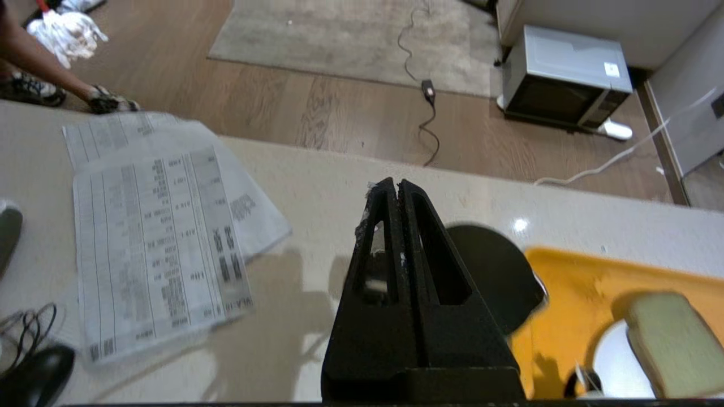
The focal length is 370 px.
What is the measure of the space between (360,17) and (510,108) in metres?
1.005

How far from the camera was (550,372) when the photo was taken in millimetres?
469

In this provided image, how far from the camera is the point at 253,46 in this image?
74.81 inches

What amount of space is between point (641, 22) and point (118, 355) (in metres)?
2.264

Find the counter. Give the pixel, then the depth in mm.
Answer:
(316, 187), 585 mm

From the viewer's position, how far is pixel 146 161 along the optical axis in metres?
0.583

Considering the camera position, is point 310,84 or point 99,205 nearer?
point 99,205

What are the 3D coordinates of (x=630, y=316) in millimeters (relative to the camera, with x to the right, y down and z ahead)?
(364, 148, 484)

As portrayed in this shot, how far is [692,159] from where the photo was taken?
1573 mm

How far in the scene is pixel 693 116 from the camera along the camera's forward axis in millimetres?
1606

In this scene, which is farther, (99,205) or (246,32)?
(246,32)

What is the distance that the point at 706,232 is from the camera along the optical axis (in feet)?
1.952

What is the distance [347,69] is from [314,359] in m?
1.694

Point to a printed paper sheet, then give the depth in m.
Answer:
[159,249], 0.511 m

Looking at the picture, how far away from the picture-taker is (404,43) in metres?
2.014

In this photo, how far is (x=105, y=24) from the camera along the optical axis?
1852mm

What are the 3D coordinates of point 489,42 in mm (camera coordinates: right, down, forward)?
(737, -932, 2066)

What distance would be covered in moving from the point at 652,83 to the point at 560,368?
2060 millimetres

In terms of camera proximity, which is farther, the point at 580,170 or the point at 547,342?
the point at 580,170
